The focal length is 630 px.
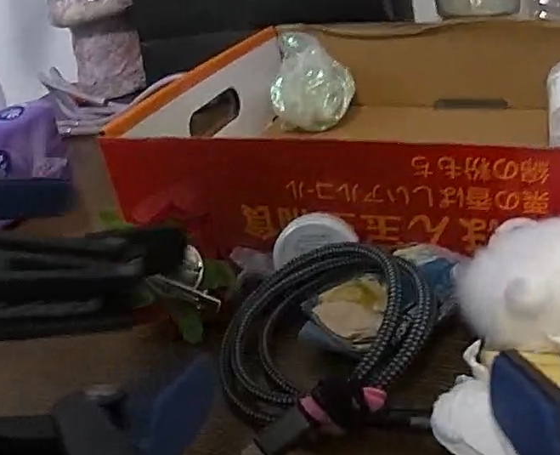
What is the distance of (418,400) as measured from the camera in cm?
22.3

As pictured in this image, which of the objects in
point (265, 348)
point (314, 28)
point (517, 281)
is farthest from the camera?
point (314, 28)

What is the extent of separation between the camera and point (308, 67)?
442 mm

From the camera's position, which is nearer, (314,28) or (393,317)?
(393,317)

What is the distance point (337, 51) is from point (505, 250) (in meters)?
0.293

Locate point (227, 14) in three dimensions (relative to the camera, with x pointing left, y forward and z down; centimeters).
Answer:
(5.0, 54.3, -19.0)

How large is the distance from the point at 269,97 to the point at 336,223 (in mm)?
198

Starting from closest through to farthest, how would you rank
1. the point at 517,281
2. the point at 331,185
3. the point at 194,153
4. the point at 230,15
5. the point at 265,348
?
1. the point at 517,281
2. the point at 265,348
3. the point at 331,185
4. the point at 194,153
5. the point at 230,15

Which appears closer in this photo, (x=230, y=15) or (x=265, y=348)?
(x=265, y=348)

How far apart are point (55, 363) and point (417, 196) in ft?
0.606

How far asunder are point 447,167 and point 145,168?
15.8cm

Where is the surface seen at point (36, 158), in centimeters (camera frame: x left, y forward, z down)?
(17.9, 43.7, -4.9)

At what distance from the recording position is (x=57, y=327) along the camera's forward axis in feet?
0.572

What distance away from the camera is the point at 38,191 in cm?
28.0

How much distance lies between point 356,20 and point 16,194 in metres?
0.334

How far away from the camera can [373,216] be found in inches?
11.03

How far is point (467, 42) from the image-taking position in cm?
42.6

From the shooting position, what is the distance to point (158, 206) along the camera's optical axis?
1.106 feet

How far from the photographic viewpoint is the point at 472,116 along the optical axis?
1.433ft

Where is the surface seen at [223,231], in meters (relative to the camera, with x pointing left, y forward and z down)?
(0.030, 0.328, 0.002)

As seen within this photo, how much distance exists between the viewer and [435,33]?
43.2 centimetres

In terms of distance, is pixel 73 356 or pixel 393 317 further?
pixel 73 356

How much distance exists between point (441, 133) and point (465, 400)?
28.4 cm
